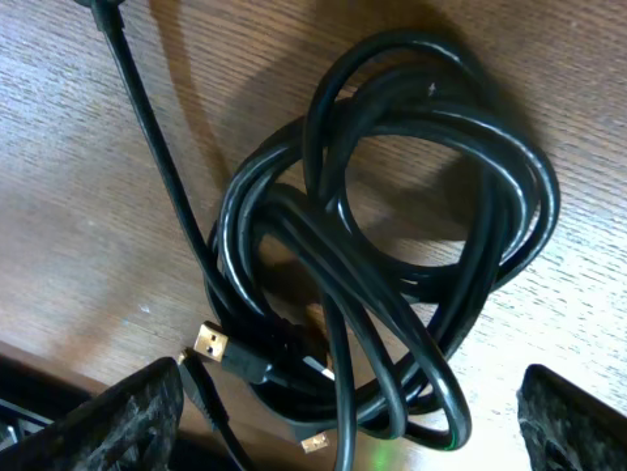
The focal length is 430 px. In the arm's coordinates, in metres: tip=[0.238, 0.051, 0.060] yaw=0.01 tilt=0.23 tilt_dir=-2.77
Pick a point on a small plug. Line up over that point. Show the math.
Small plug: at (212, 343)
Going straight down, the gripper lands at: (368, 335)
Error right in the image ≈ -0.066 m
Error up in the image ≈ -0.041 m
Image right, in the arm's axes = (cos(yaw), sin(yaw)) = (cos(0.01), sin(0.01)) = (1.000, 0.010)
Image up, in the arm's axes = (-sin(yaw), cos(yaw)) = (-0.010, 1.000)
Move = error right × image right + error up × image up = -0.066 × (1.000, 0.010) + (-0.041) × (-0.010, 1.000) = (-0.066, -0.042) m
New position = tip + move = (0.238, 0.051) + (-0.066, -0.042) = (0.172, 0.009) m
Length of the move = √((-0.066)² + (-0.042)²) = 0.078 m
Lined up before moving (within 0.02 m)? 0.078 ≥ 0.02, so no
